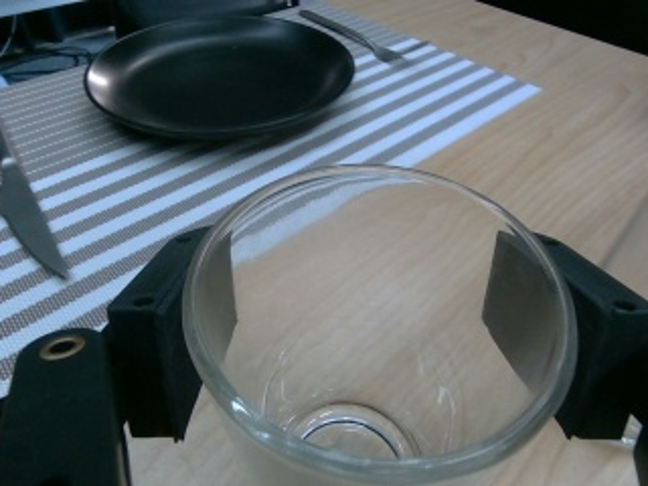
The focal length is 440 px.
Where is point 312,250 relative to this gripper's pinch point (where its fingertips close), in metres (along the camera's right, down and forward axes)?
(-0.011, -0.006, -0.001)

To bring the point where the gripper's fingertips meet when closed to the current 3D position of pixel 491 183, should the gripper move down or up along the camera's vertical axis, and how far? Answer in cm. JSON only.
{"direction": "up", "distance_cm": 4.9}

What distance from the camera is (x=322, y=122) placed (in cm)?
34.8

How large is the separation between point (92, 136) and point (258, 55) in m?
0.166

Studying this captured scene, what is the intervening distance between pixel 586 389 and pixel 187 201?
248 mm

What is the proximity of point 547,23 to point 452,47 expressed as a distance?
0.690 feet

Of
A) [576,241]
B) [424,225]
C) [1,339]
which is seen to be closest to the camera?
[424,225]

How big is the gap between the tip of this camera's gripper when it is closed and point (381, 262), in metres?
0.009

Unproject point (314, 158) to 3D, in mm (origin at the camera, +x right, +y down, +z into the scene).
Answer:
(-7, -60, 313)

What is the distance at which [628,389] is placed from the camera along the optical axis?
7.4 cm

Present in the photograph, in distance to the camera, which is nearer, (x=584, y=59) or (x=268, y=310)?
(x=268, y=310)

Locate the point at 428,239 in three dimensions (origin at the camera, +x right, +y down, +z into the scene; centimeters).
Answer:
(2.5, -0.1, 10.7)

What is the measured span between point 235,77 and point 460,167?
0.672 ft

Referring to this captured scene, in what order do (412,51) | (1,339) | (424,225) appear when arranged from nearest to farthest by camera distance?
(424,225) → (1,339) → (412,51)

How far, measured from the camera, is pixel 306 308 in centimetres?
12.7

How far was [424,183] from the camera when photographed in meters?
0.098

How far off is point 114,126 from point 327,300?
0.284 metres

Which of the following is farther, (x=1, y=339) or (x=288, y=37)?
(x=288, y=37)

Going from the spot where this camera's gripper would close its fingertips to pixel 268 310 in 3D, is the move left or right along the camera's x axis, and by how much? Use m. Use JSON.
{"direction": "left", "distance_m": 0.023}

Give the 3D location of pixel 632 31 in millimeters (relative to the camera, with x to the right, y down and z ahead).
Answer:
(366, -251, 519)

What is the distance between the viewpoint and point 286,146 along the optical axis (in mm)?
323

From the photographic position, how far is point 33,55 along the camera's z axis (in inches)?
69.32

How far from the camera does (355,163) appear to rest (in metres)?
0.312

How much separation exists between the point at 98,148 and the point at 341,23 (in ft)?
1.038

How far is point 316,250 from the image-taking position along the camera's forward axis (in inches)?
4.44

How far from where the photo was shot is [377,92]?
386mm

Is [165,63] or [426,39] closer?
[165,63]
